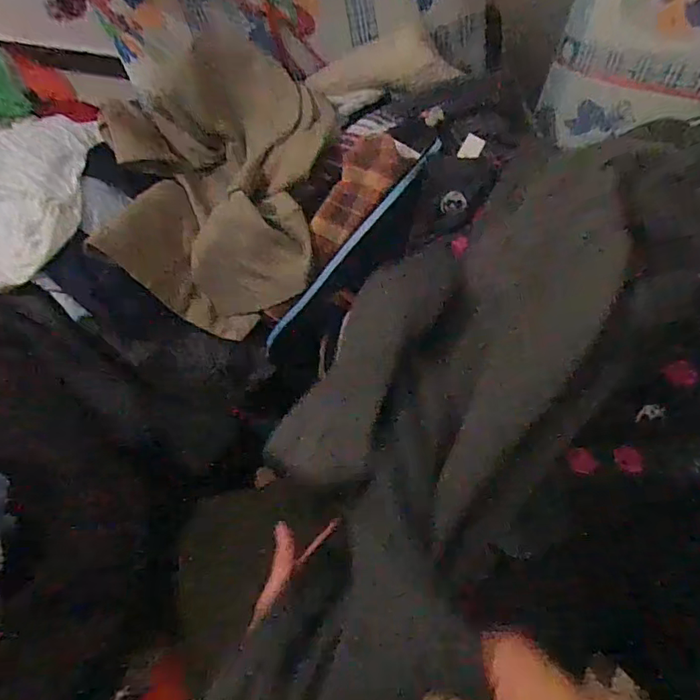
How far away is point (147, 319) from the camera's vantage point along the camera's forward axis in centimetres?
100.9

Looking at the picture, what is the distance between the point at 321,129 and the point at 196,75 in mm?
321

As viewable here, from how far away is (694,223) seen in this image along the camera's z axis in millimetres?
680

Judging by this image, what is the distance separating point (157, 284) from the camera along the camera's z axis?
100.8 cm

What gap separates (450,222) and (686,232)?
0.315m

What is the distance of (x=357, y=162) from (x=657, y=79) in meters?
0.650

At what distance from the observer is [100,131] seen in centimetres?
104.7

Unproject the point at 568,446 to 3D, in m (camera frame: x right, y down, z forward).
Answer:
(0.304, 0.134, 0.715)

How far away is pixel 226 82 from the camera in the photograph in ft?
3.452

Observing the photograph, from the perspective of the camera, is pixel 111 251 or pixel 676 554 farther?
pixel 111 251

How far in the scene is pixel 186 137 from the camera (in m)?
1.094

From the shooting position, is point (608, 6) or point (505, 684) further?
point (608, 6)

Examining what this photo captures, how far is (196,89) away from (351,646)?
1.047 meters

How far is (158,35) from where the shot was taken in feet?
3.271

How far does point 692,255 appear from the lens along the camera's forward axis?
2.256ft

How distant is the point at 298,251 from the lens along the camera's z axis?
2.889 ft

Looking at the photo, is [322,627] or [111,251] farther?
[111,251]

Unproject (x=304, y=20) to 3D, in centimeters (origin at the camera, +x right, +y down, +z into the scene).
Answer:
(-8.9, -64.5, 100.9)

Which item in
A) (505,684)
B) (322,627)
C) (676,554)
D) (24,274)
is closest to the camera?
(505,684)

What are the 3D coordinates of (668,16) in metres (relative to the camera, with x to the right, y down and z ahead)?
(0.582, -0.609, 0.941)

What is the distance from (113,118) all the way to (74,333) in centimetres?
44.1

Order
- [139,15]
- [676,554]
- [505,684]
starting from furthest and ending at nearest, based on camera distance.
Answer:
[139,15], [676,554], [505,684]

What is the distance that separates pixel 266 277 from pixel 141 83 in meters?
0.516
